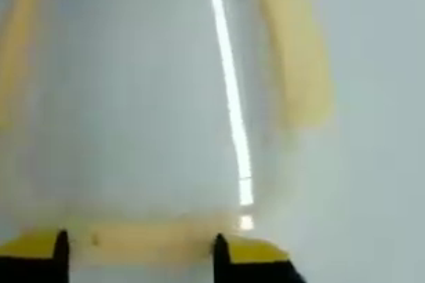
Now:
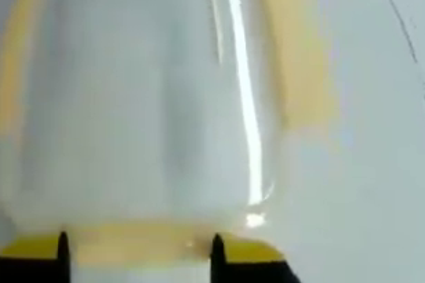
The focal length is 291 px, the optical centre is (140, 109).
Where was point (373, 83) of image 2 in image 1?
out of view
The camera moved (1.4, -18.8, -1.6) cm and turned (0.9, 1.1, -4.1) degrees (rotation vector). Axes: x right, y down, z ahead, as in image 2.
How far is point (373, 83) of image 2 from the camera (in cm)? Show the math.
Match in image 1: out of view, so can't triangulate
Estimated depth ≈ 23.7 cm
